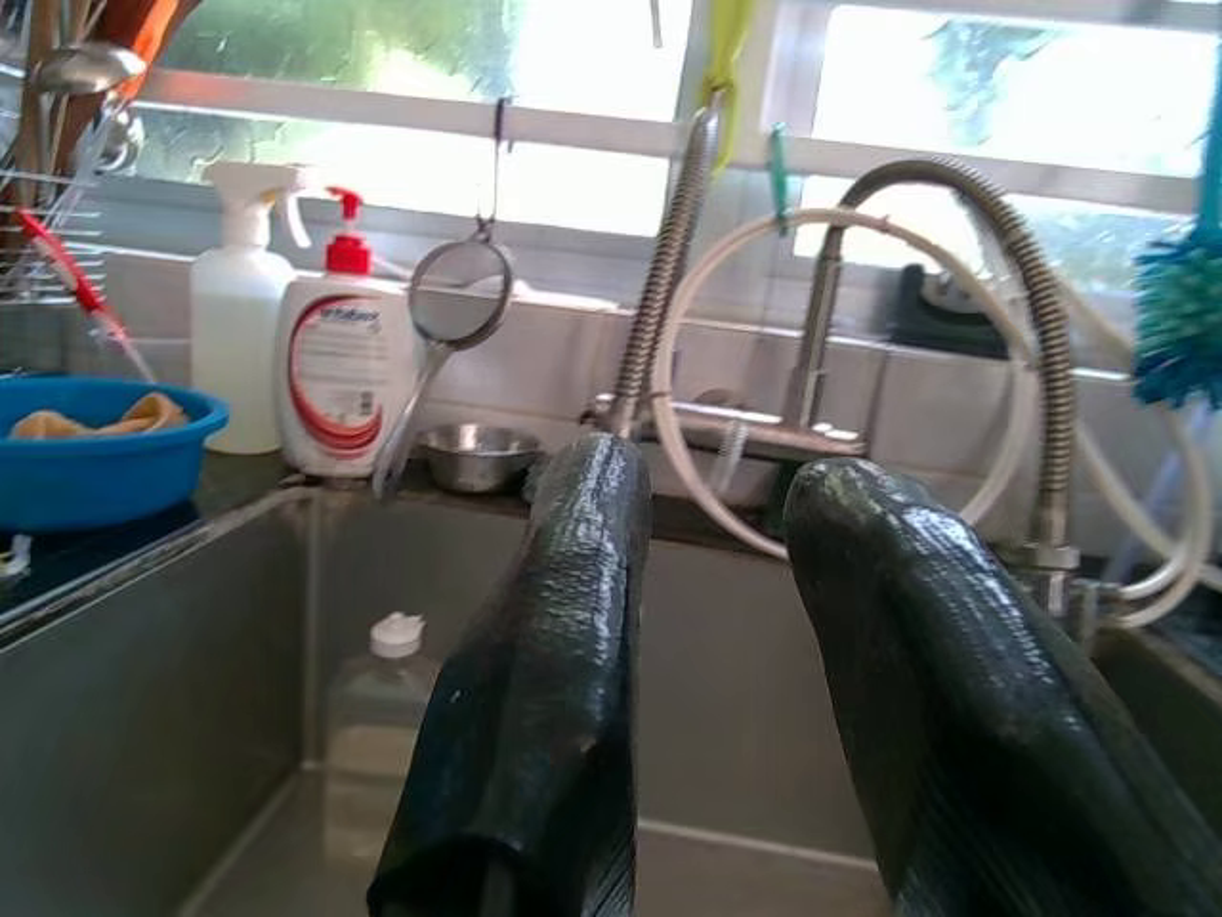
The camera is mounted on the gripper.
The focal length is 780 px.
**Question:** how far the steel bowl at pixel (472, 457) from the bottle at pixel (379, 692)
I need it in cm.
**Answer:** 15.4cm

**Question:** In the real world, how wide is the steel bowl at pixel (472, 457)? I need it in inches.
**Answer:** 2.8in

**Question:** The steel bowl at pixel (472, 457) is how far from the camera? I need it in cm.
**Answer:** 50.4cm

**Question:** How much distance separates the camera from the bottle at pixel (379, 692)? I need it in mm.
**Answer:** 463mm

